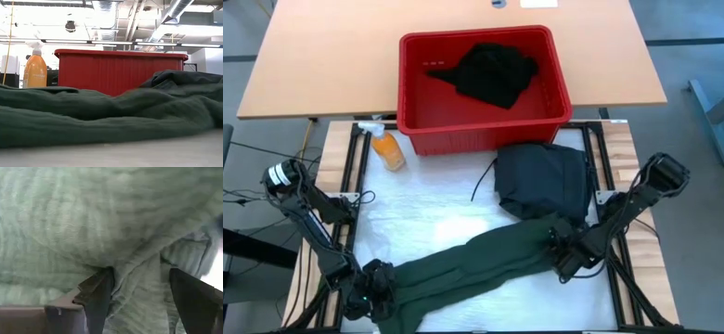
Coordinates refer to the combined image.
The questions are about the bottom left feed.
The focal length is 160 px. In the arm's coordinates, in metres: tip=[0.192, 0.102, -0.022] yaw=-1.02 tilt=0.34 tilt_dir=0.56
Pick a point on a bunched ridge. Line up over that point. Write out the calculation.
Bunched ridge: pixel (132, 262)
Going straight down, the gripper lands at: (139, 274)
Offset right in the image ≈ -0.005 m
Offset up in the image ≈ 0.009 m
Image right, in the arm's axes = (cos(yaw), sin(yaw)) = (cos(-1.02), sin(-1.02)) = (0.523, -0.852)
Image up, in the arm's axes = (-sin(yaw), cos(yaw)) = (0.852, 0.523)
Move = offset right · image right + offset up · image up = -0.005 · (0.523, -0.852) + 0.009 · (0.852, 0.523) = (0.005, 0.009) m
New position = tip + move = (0.192, 0.102) + (0.005, 0.009) = (0.197, 0.111) m
Length of the move = √(0.005² + 0.009²) = 0.010 m
Lined up already (within 0.02 m)? 0.010 < 0.02, so yes
